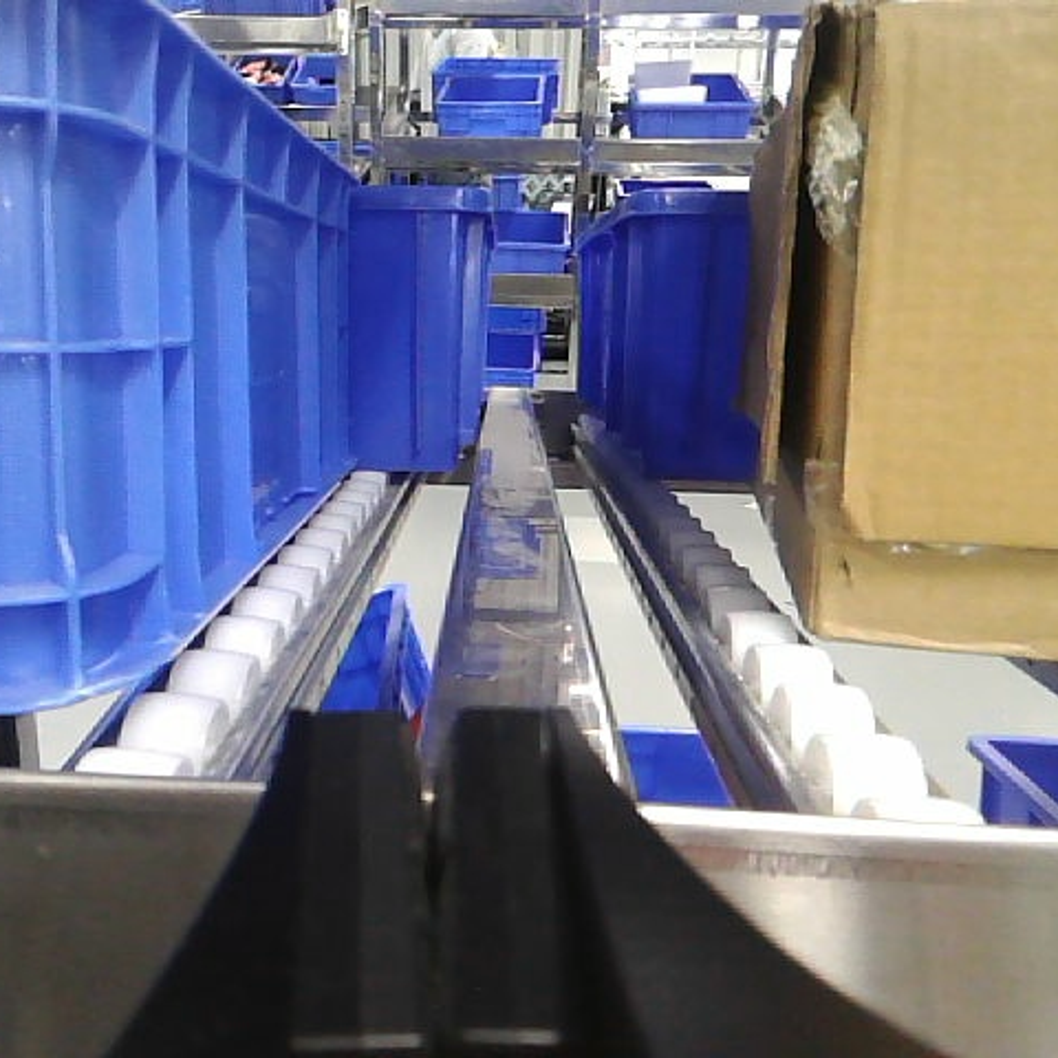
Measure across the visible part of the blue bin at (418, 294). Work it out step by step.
Real size ≈ 16.8 cm
Edge pixels: (416, 469), (420, 186)
Apparent size = √((420 - 416)² + (469 - 186)²) = 283 px
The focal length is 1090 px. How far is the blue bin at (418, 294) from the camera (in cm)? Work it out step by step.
Depth = focal length × real size / apparent size = 1090 × 16.8 / 283 = 64.7 cm
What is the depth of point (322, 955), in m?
0.07
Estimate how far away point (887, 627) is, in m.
0.34
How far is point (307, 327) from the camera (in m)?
0.52
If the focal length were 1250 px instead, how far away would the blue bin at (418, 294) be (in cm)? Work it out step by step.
Depth = focal length × real size / apparent size = 1250 × 16.8 / 283 = 74.2 cm
